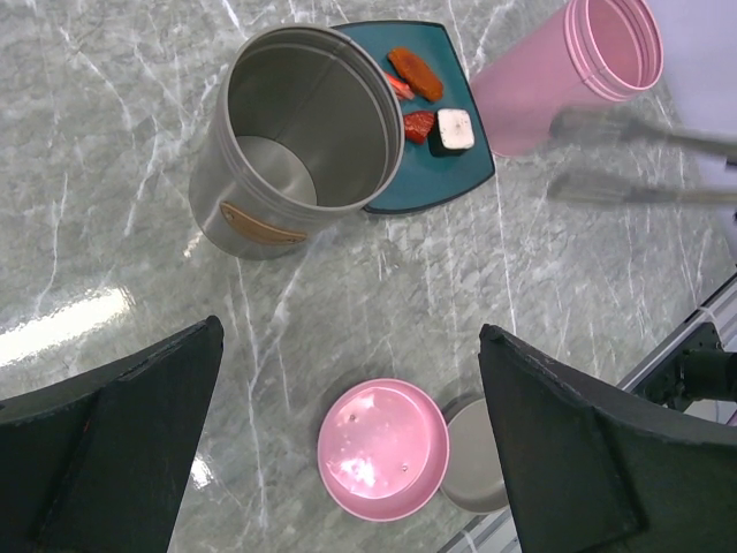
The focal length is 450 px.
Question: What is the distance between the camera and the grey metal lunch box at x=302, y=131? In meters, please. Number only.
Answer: 0.352

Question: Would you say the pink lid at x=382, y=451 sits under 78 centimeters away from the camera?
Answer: Yes.

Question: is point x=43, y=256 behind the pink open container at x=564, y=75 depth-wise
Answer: No.

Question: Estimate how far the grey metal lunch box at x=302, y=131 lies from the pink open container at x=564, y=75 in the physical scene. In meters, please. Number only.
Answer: 0.252

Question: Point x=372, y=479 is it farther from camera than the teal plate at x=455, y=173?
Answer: No.

